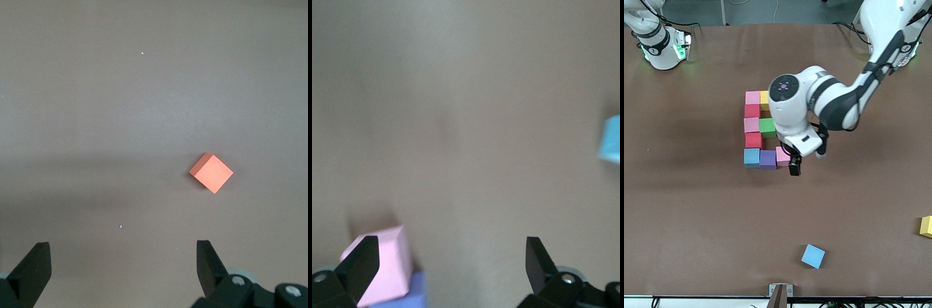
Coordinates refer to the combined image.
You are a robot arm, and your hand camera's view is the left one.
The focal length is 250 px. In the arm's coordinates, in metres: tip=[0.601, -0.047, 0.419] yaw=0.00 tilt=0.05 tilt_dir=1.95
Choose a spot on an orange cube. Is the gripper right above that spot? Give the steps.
Orange cube: at (212, 173)
Going straight down, the gripper lands at: (137, 168)
Offset right in the image ≈ 0.158 m
Offset up in the image ≈ -0.005 m
Image right, in the arm's axes = (cos(yaw), sin(yaw)) = (cos(0.00), sin(0.00)) = (1.000, 0.000)
Image up, in the arm's axes = (-sin(yaw), cos(yaw)) = (0.000, 1.000)
Move = offset right × image right + offset up × image up = 0.158 × (1.000, 0.000) + (-0.005) × (0.000, 1.000) = (0.158, -0.005) m
Target = tip + move = (0.601, -0.047) + (0.158, -0.005) = (0.759, -0.052) m
Length of the move = √(0.158² + (-0.005)²) = 0.158 m
Lined up (within 0.02 m)? 0.158 ≥ 0.02, so no
